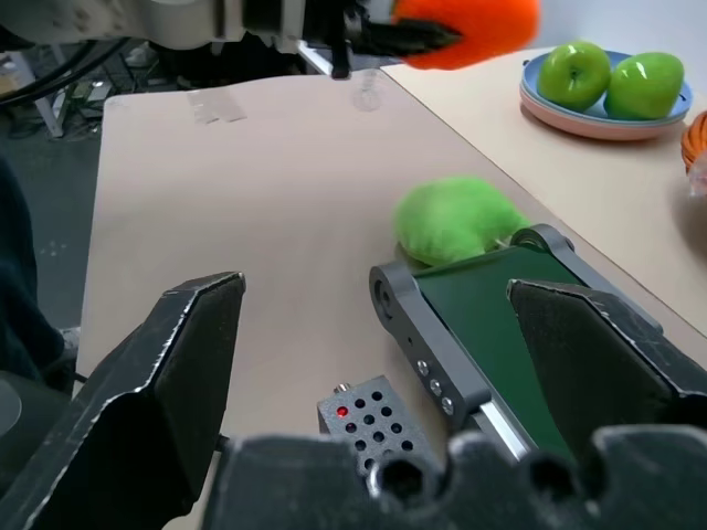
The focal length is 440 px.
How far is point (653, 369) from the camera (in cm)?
6.1
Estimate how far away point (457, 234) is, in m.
0.31
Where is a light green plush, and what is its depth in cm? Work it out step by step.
Pixel: (453, 220)
Opposite edges: (397, 234), (511, 203)
Size in the image = √((511 - 397)² + (234 - 203)²) = 118 px
Real size ≈ 9.0 cm
Depth = focal length × real size / size in the image = 440 × 9.0 / 118 = 33.6 cm
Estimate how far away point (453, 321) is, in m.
0.22
